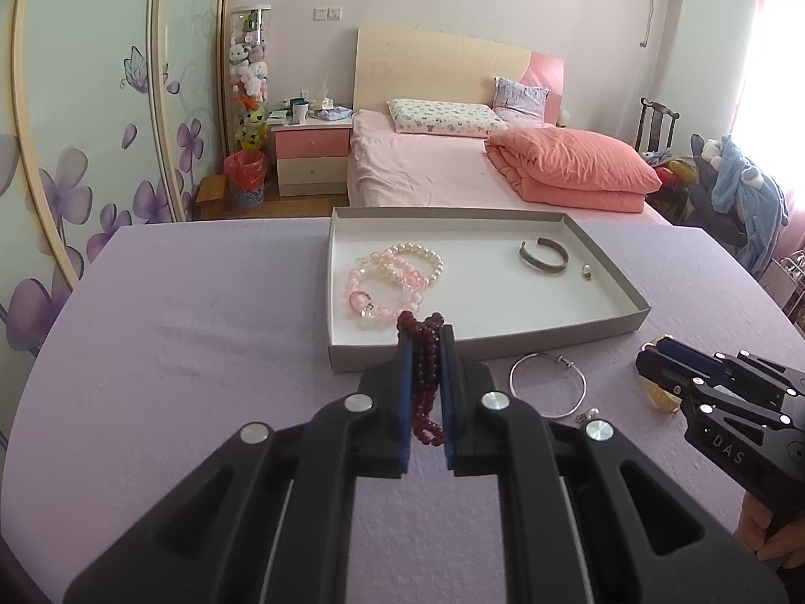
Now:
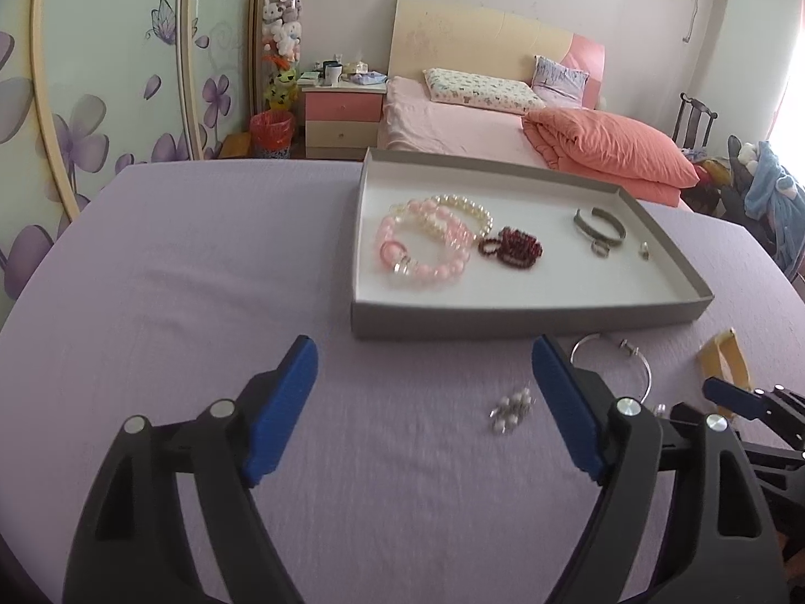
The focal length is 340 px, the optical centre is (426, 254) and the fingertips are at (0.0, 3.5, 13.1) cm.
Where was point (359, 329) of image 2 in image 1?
[337, 366]
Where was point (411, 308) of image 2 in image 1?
[376, 346]
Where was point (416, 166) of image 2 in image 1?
[376, 219]
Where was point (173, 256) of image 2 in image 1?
[179, 314]
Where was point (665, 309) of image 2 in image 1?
[603, 324]
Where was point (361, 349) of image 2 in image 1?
[341, 382]
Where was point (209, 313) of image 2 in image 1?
[217, 359]
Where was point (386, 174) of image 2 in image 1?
[351, 229]
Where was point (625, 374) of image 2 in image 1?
[562, 385]
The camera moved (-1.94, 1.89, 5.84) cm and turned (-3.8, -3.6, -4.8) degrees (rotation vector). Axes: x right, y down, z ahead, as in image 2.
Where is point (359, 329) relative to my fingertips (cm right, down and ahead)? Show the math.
In image 1: (337, 366)
Lens distortion: small
Without the rotation = (337, 366) rotated by (3.8, 3.6, 4.8) degrees = (353, 333)
Parallax in x = 353 - 359 = -6 px, too small to triangulate
Depth ~ 19.5 cm
Right of the camera ~ -4.0 cm
Down from the camera ~ 4.4 cm
Offset = (right, down, depth) - fingertips = (-4.0, 4.4, 19.5) - (0.0, 3.5, 13.1) = (-4.0, 0.9, 6.4) cm
Would the fingertips close on that exact spot? no
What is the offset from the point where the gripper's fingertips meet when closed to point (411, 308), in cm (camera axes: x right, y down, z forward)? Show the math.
In image 1: (376, 346)
Lens distortion: too large to triangulate
Depth ~ 18.5 cm
Right of the camera = (x - centre x) * depth / focal length = (411 - 426) * 18.5 / 340 = -0.8 cm
Down from the camera = (y - centre y) * depth / focal length = (308 - 254) * 18.5 / 340 = 2.9 cm
Offset = (right, down, depth) - fingertips = (-0.8, 2.9, 18.5) - (0.0, 3.5, 13.1) = (-0.8, -0.6, 5.4) cm
Would the fingertips close on that exact spot? no
